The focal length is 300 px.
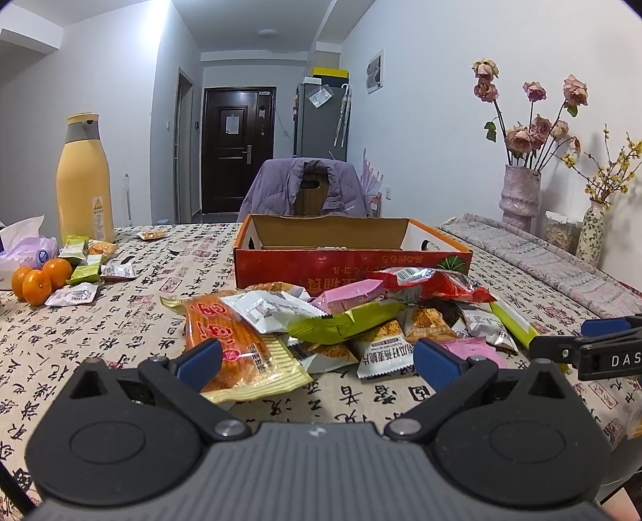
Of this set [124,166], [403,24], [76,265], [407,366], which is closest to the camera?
[407,366]

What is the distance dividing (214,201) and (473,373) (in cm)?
495.8

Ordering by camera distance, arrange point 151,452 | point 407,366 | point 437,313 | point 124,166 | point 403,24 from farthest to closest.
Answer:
point 124,166 → point 403,24 → point 437,313 → point 407,366 → point 151,452

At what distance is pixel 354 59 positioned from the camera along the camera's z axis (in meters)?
2.615

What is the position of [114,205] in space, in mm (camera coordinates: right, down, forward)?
(-1956, -593, 2361)

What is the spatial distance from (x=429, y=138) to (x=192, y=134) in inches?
140.99

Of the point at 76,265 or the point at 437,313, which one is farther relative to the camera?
the point at 76,265

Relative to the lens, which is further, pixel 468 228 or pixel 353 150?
pixel 353 150

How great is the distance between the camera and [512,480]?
0.035m

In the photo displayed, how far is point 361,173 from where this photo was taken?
2.665 m

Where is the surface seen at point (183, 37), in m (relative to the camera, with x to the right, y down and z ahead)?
(-1.641, -2.804, 2.572)

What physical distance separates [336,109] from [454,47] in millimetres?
1981

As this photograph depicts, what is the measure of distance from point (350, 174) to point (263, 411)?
1290 millimetres

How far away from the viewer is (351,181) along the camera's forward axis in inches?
53.59

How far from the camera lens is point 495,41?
31.83 inches

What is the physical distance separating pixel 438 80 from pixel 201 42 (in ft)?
12.135

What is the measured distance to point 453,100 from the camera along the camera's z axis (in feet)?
3.962

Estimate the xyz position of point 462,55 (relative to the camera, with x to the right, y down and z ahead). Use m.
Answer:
(0.690, -1.018, 1.049)

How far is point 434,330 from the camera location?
0.279m

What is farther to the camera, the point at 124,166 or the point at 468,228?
the point at 124,166

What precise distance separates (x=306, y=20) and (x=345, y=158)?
189.3 centimetres

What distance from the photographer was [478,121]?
1058 mm

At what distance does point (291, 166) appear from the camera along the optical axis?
1.314 meters
